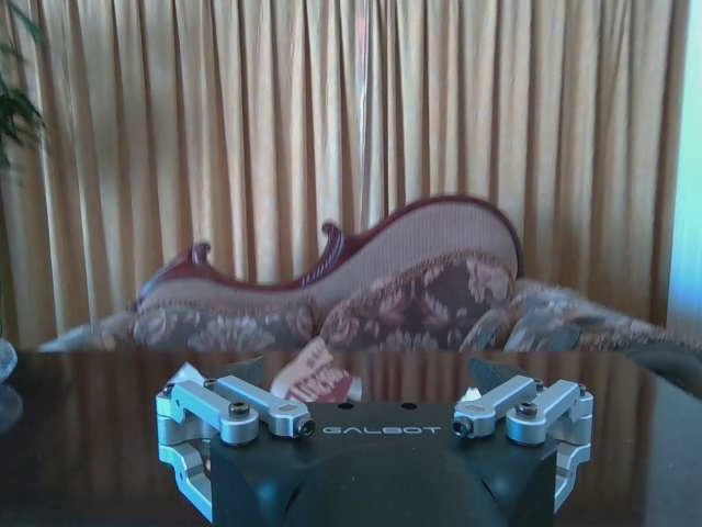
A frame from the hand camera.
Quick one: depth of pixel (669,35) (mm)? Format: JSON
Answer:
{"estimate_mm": 2170}
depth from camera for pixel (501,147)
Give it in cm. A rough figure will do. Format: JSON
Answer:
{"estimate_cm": 231}
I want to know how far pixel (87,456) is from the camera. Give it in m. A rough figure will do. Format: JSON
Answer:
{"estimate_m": 0.39}
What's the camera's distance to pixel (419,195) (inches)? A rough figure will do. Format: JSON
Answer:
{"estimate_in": 93}
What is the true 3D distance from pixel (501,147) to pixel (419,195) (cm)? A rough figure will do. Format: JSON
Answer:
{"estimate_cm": 51}
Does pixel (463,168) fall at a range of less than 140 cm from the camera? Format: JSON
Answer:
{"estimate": false}
